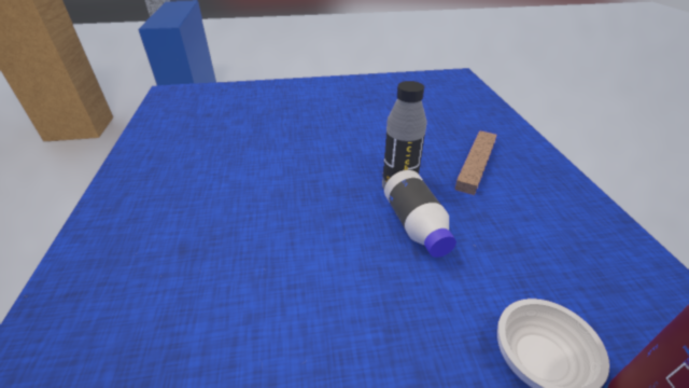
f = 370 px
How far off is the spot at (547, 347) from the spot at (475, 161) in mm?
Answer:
267
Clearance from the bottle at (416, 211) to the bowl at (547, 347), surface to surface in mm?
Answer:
81
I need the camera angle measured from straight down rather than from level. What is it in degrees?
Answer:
51
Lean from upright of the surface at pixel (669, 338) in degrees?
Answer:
0
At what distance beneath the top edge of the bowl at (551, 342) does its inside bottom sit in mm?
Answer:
24
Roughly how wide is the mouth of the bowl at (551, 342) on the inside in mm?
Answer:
71
